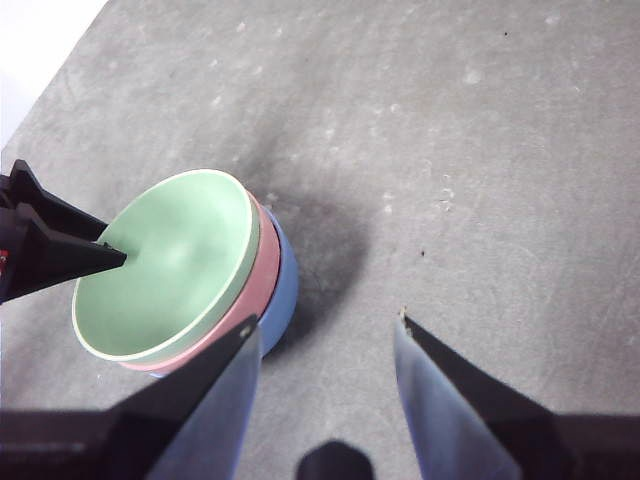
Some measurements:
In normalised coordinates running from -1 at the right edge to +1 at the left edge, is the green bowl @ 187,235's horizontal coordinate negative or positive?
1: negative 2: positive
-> 2
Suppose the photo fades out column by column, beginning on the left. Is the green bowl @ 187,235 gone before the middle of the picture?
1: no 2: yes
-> 2
